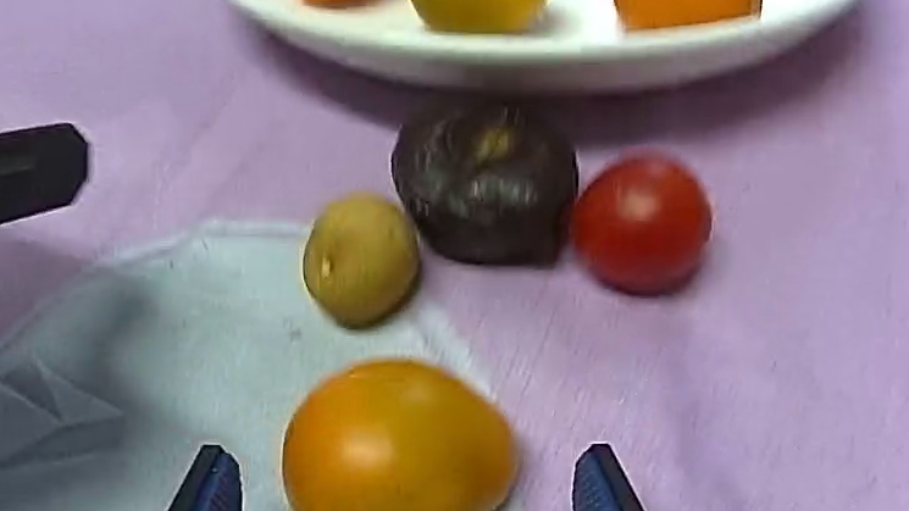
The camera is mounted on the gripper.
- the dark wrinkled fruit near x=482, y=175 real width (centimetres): 4
